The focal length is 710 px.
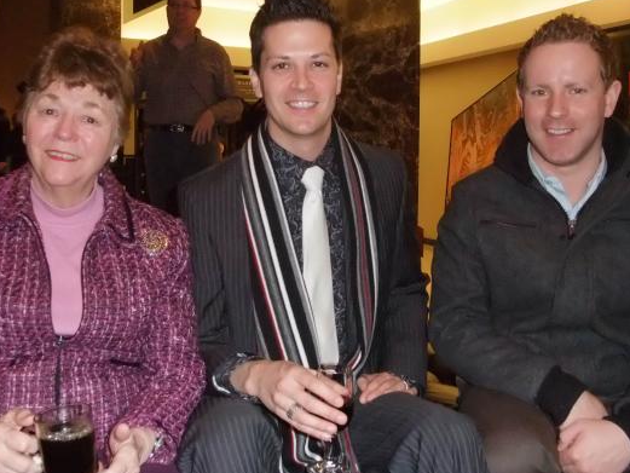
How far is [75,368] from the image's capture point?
167cm

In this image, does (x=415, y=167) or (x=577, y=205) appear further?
(x=415, y=167)

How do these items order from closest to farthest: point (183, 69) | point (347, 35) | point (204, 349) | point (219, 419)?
point (219, 419)
point (204, 349)
point (347, 35)
point (183, 69)

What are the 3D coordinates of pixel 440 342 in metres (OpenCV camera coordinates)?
(0.36, 0.30, 2.02)

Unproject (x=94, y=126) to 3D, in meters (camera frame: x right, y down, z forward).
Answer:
(-0.54, -0.27, 1.75)

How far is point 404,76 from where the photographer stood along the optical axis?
12.7 ft

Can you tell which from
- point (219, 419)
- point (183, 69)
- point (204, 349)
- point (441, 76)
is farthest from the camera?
point (441, 76)

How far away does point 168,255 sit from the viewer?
70.9 inches

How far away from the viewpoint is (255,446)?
1.56 metres

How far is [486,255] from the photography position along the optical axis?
2028 millimetres

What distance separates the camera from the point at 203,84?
4.80m

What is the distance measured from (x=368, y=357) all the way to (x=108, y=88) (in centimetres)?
102

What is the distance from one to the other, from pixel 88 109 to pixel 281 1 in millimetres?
637

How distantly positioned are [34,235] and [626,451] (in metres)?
1.49

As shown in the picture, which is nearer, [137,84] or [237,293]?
[237,293]

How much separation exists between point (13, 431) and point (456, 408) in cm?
126

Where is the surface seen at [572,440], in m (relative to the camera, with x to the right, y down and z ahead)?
(0.61, 0.48, 1.69)

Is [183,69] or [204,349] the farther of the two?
[183,69]

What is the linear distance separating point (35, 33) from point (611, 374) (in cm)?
1196

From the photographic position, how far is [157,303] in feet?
5.83

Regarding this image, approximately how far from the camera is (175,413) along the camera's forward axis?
1.65 meters

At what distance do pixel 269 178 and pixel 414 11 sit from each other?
2271 millimetres

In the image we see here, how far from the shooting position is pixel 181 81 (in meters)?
4.80
